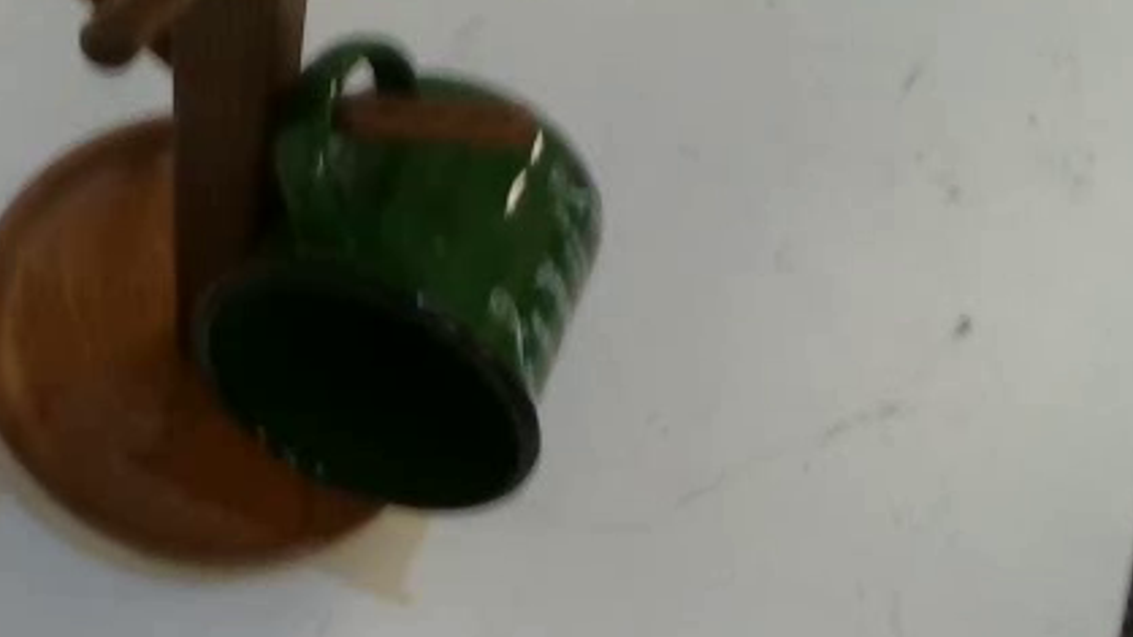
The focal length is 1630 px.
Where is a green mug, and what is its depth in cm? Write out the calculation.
Location: (391, 342)
Opposite edges: (280, 231), (557, 348)
Apparent size = √((557 - 280)² + (348 - 231)²) = 301 px
Real size ≈ 7.2 cm
Distance = focal length × real size / apparent size = 1630 × 7.2 / 301 = 39.0 cm
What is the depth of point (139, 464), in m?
0.477
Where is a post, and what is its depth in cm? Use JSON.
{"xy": [239, 39], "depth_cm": 33.5}
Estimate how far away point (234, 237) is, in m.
0.406
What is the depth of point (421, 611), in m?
0.487
